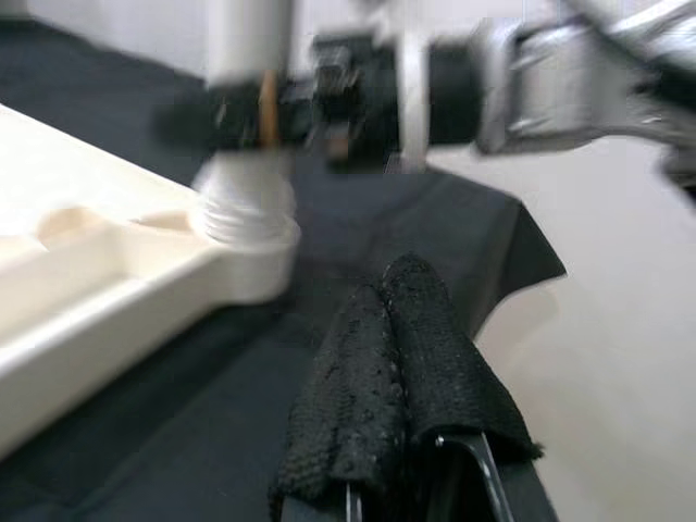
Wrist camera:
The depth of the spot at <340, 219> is 39 cm.
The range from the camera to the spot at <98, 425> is 19 cm.
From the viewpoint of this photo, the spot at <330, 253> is 33 cm away.
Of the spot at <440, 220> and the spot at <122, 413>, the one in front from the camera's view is the spot at <122, 413>.
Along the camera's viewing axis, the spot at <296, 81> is 20 cm out.
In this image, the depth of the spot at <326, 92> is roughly 20 cm.
